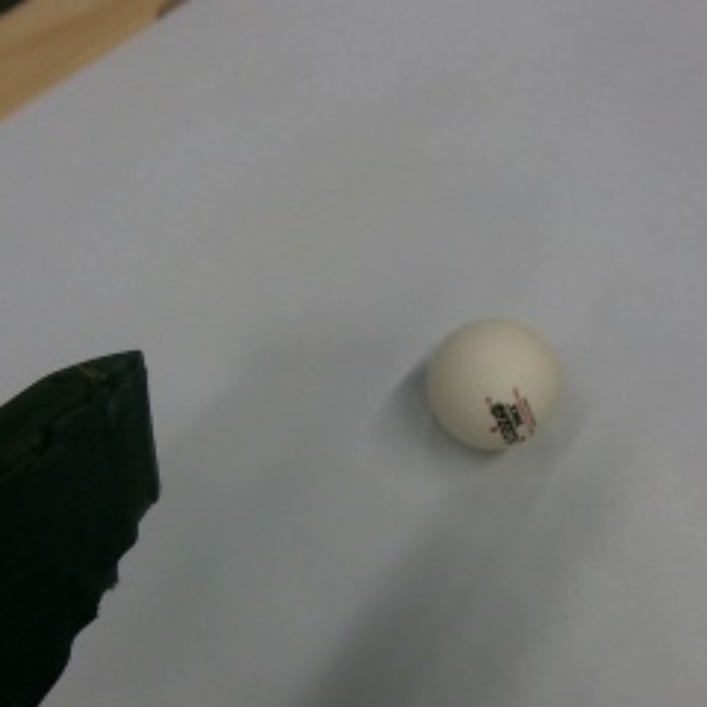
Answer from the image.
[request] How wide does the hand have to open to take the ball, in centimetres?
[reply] 3.9 centimetres.
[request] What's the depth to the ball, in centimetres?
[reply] 18.0 centimetres.
